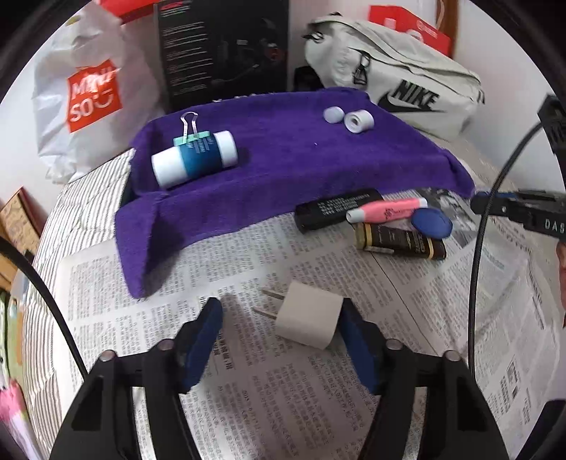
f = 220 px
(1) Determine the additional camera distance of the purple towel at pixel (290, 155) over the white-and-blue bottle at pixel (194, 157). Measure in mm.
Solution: 40 millimeters.
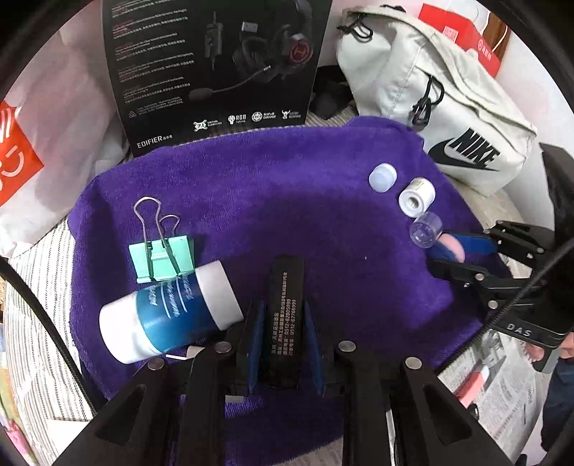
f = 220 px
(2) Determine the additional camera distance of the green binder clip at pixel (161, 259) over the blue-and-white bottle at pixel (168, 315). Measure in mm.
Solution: 33 millimeters.
